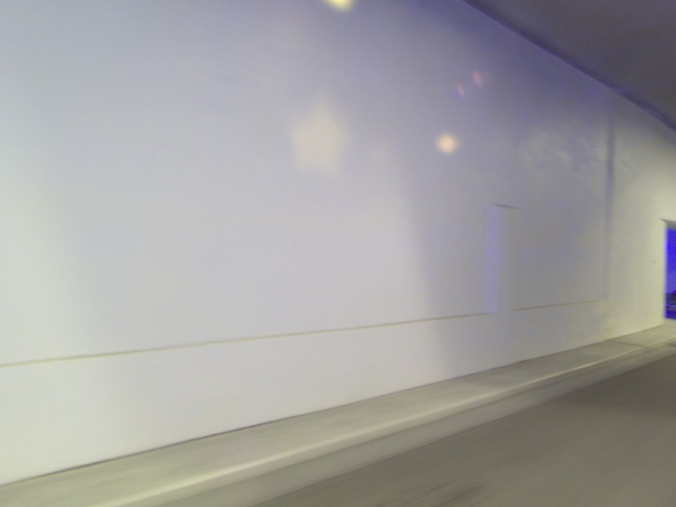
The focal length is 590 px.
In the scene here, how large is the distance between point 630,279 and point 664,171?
3.08 m

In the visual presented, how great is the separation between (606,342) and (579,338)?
711 millimetres

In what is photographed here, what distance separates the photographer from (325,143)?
18.2 feet

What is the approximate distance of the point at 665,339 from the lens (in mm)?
11846

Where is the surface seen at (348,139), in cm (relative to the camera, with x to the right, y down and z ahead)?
(11, -105, 574)

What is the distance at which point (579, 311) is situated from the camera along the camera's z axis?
1024 cm

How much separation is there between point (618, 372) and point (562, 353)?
0.91 m

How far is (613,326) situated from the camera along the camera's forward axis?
11.6 meters

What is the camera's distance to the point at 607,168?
11167 mm

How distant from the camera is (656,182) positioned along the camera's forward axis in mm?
13538

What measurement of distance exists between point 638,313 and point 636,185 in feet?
8.00

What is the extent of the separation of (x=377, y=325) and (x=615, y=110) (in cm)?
752

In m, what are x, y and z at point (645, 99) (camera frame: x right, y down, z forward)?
(5.84, -2.84, 12.49)

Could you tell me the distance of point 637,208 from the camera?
41.2 ft

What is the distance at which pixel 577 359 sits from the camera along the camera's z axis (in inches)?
360

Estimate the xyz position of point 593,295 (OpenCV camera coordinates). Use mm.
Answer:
(4234, 676, 10783)

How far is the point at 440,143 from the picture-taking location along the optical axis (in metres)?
6.97
